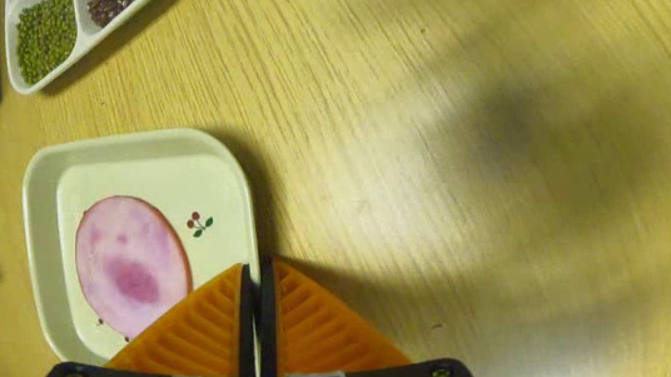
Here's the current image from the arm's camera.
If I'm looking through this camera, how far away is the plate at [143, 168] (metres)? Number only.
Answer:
0.164
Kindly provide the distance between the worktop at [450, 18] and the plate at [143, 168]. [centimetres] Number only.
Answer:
14.4
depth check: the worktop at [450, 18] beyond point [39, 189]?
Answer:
Nope.
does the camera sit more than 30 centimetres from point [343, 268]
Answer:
Nope.
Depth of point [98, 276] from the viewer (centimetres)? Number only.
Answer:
17.4
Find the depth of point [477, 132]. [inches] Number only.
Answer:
4.9
